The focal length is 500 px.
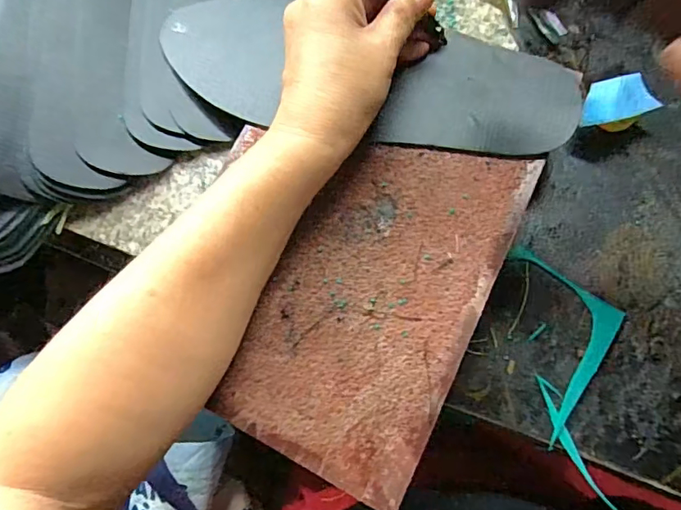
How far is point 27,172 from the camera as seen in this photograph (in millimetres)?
321

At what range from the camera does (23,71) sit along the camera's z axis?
0.326 metres

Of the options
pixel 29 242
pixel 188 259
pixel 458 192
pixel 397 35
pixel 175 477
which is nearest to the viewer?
pixel 188 259

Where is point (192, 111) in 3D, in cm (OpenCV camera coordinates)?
(-10.0, -9.7, 33.9)

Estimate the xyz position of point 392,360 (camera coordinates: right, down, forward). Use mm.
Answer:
(29, 58, 280)

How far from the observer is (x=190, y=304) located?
240 millimetres

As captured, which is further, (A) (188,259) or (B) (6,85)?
(B) (6,85)

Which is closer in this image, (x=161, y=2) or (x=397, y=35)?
(x=397, y=35)

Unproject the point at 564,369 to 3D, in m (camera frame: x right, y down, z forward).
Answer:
(0.135, 0.069, 0.305)

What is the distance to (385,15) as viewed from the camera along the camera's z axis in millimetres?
276

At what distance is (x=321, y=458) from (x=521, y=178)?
0.642 ft

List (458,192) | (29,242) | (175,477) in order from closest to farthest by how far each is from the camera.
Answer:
(458,192) < (29,242) < (175,477)

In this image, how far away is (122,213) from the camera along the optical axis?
0.341 meters

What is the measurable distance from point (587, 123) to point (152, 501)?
1.515 ft

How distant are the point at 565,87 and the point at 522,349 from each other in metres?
0.163

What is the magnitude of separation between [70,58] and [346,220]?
21.8cm

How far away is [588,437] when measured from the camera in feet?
0.965

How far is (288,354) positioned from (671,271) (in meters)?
0.242

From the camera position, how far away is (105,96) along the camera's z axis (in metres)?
0.336

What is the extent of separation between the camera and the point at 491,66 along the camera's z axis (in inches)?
12.52

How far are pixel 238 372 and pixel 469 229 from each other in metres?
0.156

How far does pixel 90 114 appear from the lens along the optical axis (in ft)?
1.095

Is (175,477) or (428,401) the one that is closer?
(428,401)
